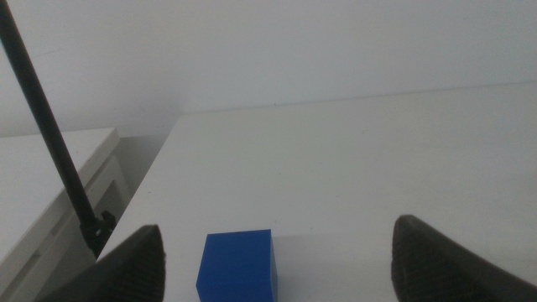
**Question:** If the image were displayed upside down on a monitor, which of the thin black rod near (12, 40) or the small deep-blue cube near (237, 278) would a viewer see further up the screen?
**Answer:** the small deep-blue cube

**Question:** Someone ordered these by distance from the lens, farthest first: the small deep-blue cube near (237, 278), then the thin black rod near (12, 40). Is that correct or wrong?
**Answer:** wrong

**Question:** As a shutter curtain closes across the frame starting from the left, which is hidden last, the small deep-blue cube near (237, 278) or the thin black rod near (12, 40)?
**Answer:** the small deep-blue cube

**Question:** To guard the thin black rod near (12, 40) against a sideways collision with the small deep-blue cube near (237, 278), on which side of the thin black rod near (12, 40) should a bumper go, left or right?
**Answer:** right

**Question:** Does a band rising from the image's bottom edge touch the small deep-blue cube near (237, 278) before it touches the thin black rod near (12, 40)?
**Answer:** yes

